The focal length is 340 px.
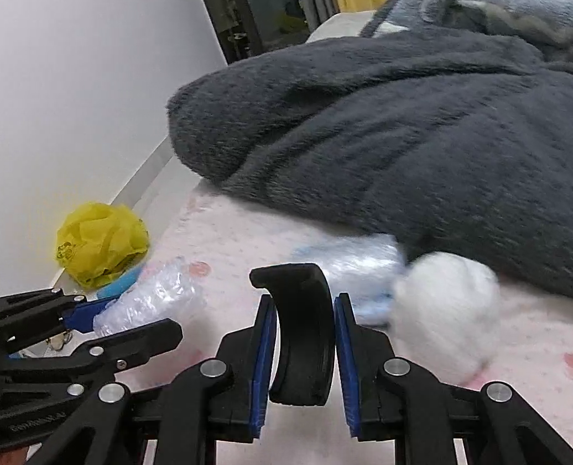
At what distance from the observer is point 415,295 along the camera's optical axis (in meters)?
0.14

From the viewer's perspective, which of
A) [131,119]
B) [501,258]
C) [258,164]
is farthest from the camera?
[131,119]

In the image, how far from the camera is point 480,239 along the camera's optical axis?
176 millimetres

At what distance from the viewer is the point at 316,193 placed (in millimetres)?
253

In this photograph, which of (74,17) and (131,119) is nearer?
(74,17)

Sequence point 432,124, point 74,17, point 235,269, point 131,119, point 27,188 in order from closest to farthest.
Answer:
point 432,124 < point 235,269 < point 27,188 < point 74,17 < point 131,119

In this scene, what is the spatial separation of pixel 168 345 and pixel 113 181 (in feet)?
4.46

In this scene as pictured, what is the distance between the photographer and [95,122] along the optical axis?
1.20 meters

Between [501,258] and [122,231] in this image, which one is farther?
[122,231]

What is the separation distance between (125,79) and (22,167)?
2.258ft

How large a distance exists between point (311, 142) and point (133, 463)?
23.7 centimetres

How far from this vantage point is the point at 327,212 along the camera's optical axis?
0.26m

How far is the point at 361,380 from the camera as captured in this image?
0.08m

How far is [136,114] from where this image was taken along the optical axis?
4.692ft

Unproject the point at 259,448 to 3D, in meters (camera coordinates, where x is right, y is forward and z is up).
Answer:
(-0.015, 0.150, -0.112)

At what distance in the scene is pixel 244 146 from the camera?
292 millimetres

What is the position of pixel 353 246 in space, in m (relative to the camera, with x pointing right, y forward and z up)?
(0.038, 0.191, -0.008)

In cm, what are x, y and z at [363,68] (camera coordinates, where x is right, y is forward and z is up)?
(6.7, 27.1, 14.6)

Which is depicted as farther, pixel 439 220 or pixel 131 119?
pixel 131 119

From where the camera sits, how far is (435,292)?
0.446 ft

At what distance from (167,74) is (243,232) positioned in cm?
171.9

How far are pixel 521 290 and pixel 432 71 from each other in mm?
193

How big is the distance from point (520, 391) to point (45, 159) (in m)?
1.34
